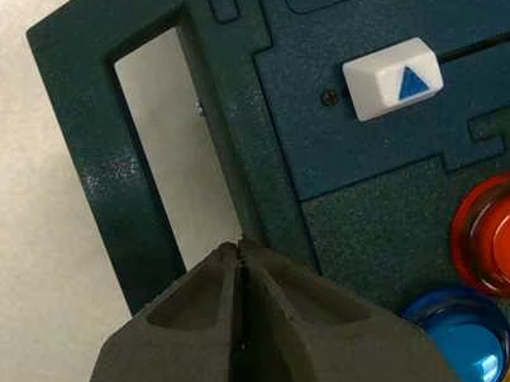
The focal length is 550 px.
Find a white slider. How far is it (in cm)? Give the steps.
Location: (392, 79)
Edges: (349, 94), (437, 62)
Size in the image = sqrt((437 - 349)**2 + (94 - 62)**2) = 94 px
Physical size ~ 2.0 cm
Depth = focal length * physical size / size in the image = 550 * 2.0 / 94 = 11.7 cm
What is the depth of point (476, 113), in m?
0.133
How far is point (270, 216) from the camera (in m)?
0.133
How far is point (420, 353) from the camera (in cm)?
7.7
